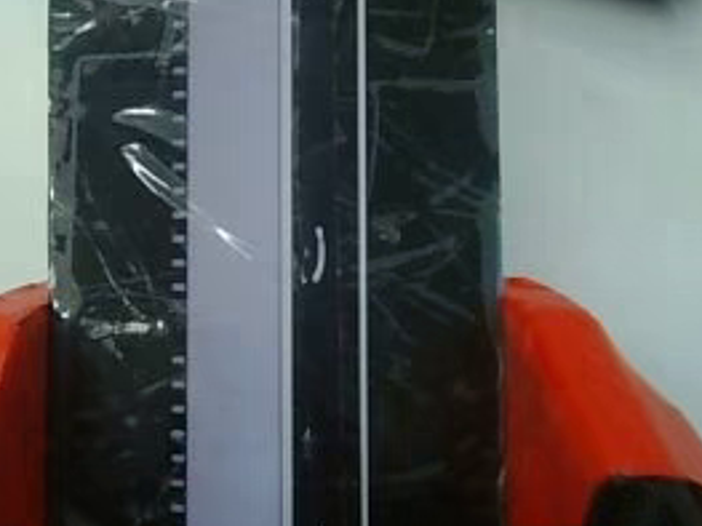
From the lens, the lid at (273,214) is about 11 cm away.
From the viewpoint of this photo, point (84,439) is 10 cm away.
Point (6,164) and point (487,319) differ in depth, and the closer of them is point (487,319).
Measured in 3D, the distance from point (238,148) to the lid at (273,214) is 1 cm.
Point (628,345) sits 17 cm from the camera.
